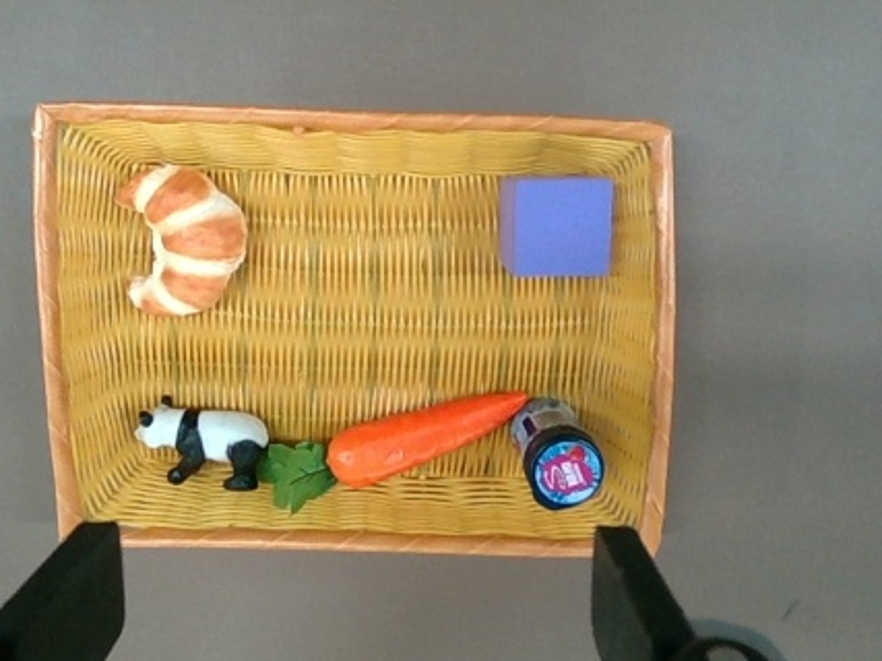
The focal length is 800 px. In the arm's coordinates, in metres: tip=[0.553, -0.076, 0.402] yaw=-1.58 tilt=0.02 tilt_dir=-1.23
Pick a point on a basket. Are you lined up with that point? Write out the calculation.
Basket: at (370, 304)
Spot straight below the gripper: (380, 315)
Gap right in the picture ≈ -0.006 m
Gap up in the picture ≈ 0.008 m
Picture right, in the arm's axes = (cos(yaw), sin(yaw)) = (cos(-1.58), sin(-1.58)) = (-0.009, -1.000)
Picture up, in the arm's axes = (-sin(yaw), cos(yaw)) = (1.000, -0.009)
Move = gap right × picture right + gap up × picture up = -0.006 × (-0.009, -1.000) + 0.008 × (1.000, -0.009) = (0.008, 0.006) m
Goal = tip + move = (0.553, -0.076) + (0.008, 0.006) = (0.561, -0.070) m
Distance to move = √(0.008² + 0.006²) = 0.010 m
Lined up (within 0.02 m)? 0.010 < 0.02, so yes
